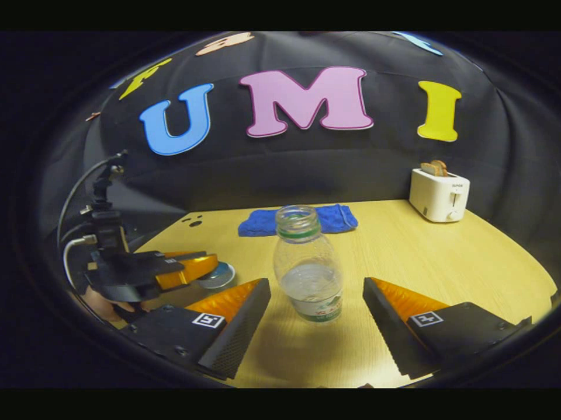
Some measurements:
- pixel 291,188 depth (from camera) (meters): 0.59
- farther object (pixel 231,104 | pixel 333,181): pixel 333,181
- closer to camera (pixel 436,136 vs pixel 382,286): pixel 382,286
